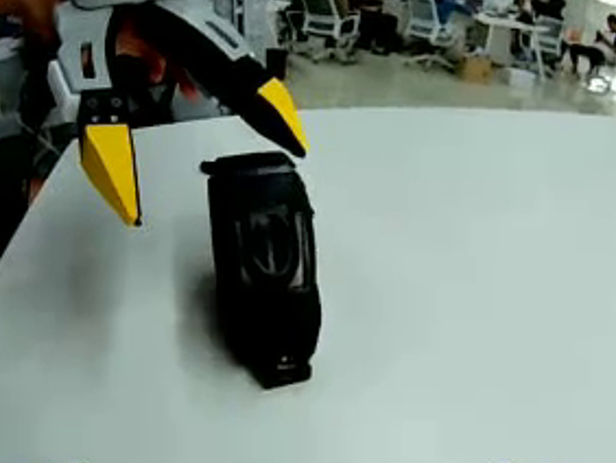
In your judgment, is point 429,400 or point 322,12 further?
point 322,12

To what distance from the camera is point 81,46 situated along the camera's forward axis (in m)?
0.21

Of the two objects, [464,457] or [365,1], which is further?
[365,1]

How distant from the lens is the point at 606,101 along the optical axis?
3.72m

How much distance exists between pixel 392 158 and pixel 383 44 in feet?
15.49

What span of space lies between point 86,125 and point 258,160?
8.9 centimetres

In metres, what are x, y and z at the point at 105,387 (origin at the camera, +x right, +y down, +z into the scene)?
(-0.098, 0.076, 0.201)

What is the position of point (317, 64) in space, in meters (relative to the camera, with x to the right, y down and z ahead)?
(0.104, -1.699, 4.489)

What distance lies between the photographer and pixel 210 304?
25.9cm

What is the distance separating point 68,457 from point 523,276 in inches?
11.16

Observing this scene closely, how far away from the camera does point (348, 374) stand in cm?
21.5

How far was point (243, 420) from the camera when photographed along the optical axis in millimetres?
190

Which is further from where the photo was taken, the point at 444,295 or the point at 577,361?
the point at 444,295

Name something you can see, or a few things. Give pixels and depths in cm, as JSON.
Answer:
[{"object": "tape measure", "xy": [261, 263], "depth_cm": 19.4}]

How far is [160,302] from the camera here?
0.848 ft

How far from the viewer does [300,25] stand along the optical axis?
183.64 inches

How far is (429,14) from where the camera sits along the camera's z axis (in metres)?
4.50

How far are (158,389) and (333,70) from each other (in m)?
4.36
